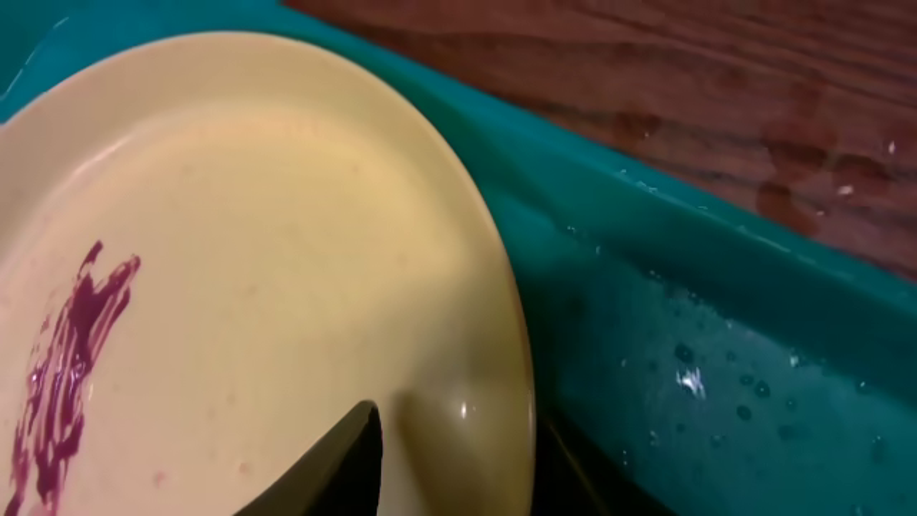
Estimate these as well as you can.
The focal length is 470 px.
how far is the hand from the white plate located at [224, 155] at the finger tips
10.0 centimetres

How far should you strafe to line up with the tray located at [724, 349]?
5.6 centimetres right

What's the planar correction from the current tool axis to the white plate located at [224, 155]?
6.7 centimetres left, then 4.2 centimetres up

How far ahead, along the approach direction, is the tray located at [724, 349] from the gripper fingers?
0.7 centimetres

